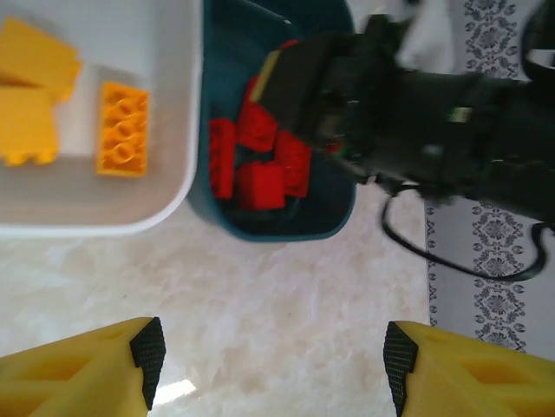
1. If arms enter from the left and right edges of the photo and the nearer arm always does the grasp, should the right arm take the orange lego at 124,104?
no
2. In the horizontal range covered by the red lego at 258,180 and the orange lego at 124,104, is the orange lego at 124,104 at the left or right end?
left
